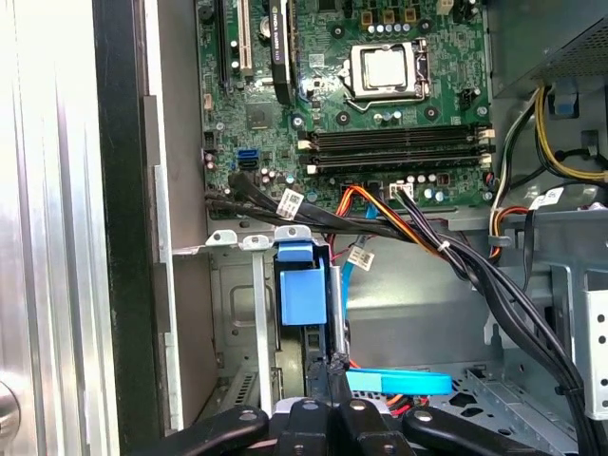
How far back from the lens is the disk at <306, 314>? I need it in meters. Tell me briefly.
The disk at <306, 314> appears at a camera distance of 0.180 meters.

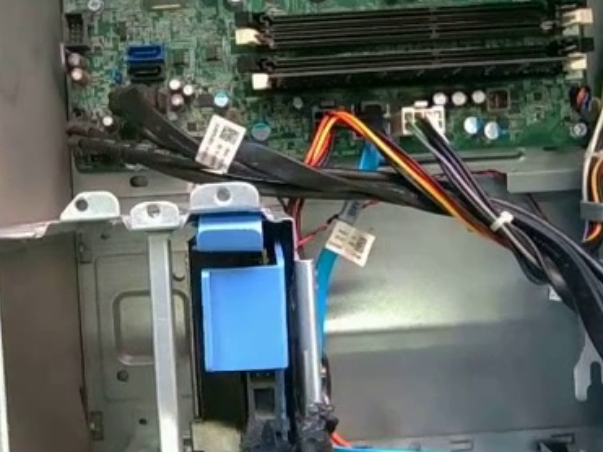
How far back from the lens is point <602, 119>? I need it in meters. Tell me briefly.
Point <602, 119> appears at a camera distance of 0.303 meters.

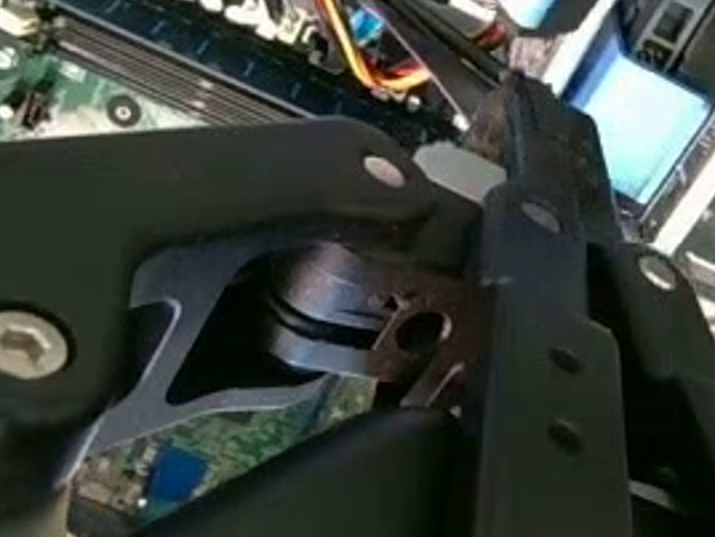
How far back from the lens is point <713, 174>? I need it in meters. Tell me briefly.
Point <713, 174> appears at a camera distance of 0.217 meters.

